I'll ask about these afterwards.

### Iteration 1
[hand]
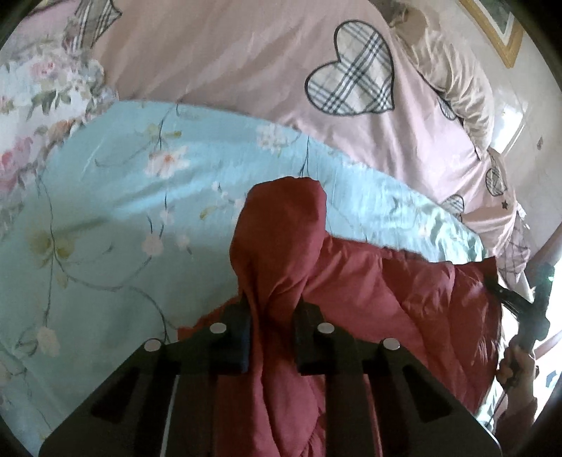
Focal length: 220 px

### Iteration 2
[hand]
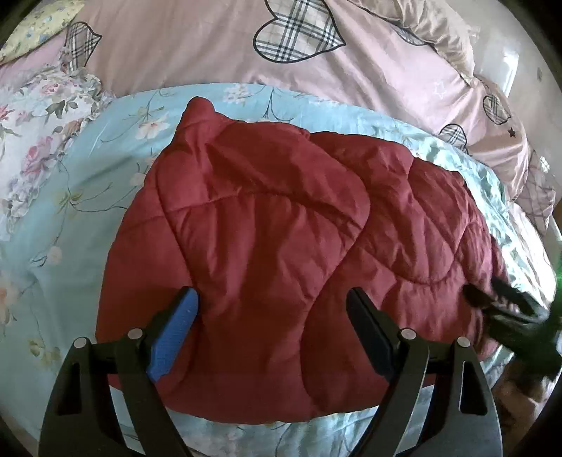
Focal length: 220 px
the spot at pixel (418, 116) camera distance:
43.6 cm
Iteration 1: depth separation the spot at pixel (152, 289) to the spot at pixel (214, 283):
3.3 cm
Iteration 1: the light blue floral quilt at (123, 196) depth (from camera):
22.9 cm
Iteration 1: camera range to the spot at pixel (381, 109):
34.4 cm
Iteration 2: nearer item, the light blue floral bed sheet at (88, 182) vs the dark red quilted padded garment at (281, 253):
the dark red quilted padded garment
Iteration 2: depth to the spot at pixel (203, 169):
17.2 cm
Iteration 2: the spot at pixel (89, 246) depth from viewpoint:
20.1 cm
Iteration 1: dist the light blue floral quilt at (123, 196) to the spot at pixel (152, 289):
13.0 cm
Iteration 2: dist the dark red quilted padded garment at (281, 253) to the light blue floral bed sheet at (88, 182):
33.8 cm
